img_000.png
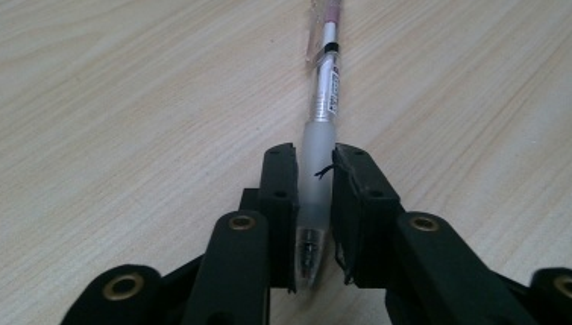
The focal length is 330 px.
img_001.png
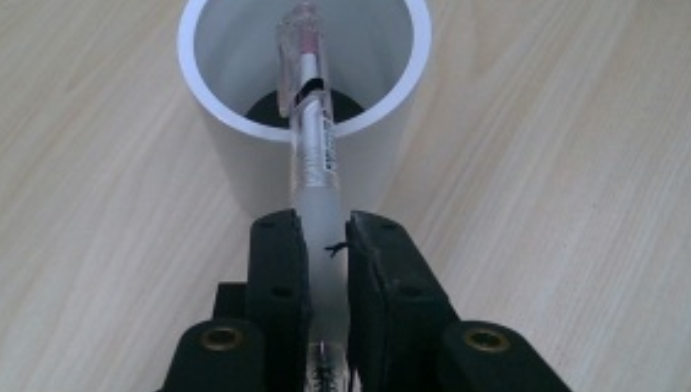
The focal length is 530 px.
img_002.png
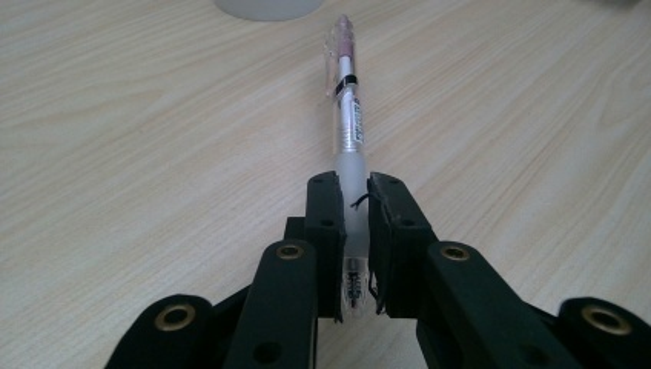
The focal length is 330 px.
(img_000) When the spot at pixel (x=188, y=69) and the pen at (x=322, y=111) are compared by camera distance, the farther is the spot at pixel (x=188, y=69).
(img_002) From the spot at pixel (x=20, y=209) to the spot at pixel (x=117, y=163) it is 1.5 inches.
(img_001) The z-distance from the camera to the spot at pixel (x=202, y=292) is 9.5 inches.
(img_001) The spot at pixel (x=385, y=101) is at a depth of 6.9 inches.
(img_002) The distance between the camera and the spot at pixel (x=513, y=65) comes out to 8.2 inches.
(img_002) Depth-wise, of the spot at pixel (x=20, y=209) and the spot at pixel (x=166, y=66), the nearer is the spot at pixel (x=20, y=209).
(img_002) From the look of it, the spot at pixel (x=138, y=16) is 8.8 inches from the camera.
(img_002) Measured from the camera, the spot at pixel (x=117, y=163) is 5.8 inches away.
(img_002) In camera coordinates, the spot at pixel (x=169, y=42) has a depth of 8.1 inches.
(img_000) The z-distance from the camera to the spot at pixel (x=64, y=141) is 5.0 inches.
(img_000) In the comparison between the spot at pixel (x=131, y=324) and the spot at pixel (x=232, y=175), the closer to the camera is the spot at pixel (x=131, y=324).
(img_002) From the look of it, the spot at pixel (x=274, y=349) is 2.0 inches from the camera.
